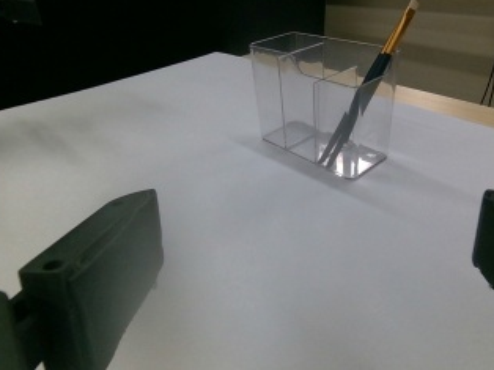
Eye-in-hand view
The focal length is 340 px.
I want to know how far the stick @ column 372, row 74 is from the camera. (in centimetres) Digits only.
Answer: 27.8
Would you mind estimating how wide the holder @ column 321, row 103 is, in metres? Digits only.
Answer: 0.130
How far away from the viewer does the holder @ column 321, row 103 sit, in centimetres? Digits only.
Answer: 28.0
